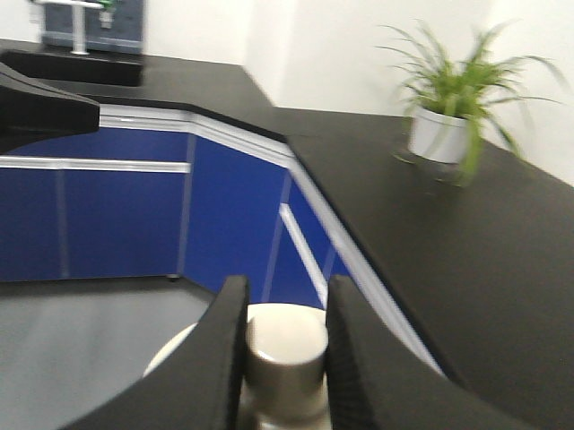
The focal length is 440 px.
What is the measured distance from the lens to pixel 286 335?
0.12 m

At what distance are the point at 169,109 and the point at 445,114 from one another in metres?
0.80

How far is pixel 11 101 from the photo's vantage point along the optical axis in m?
0.26

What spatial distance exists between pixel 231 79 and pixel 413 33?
0.70 m

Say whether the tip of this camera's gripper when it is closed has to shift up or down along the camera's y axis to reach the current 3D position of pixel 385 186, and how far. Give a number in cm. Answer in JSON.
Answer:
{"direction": "up", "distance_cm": 6.7}

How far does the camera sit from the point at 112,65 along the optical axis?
5.388 feet

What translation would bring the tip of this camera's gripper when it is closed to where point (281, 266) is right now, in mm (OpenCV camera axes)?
(-11, 163, 1212)

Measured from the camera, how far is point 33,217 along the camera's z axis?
55.94 inches

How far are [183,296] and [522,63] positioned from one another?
1.41 metres

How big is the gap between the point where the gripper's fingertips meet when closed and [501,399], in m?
0.49

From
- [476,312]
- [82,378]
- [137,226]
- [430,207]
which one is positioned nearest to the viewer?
[476,312]

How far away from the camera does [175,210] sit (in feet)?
5.03

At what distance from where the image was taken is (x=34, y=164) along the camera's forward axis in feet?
4.41

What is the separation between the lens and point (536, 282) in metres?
0.73

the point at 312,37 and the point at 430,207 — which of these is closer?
the point at 430,207

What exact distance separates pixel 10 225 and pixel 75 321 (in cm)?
38.0

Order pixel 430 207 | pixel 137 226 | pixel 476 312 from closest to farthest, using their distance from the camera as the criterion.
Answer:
pixel 476 312 < pixel 430 207 < pixel 137 226

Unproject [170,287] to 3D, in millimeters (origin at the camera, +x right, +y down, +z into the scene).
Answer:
(-444, 328, 1723)

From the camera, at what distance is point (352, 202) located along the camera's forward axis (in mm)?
891

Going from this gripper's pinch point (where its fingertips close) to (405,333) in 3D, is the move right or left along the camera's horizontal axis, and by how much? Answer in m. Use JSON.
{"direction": "right", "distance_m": 0.169}

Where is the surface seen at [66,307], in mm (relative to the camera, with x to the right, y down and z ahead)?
(-763, 367, 1554)

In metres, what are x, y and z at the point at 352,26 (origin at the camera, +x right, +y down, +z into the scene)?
(0.213, -0.562, 1.393)

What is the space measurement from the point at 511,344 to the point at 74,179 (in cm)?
128.7

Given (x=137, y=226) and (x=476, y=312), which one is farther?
(x=137, y=226)

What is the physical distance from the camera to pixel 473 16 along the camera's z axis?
1471mm
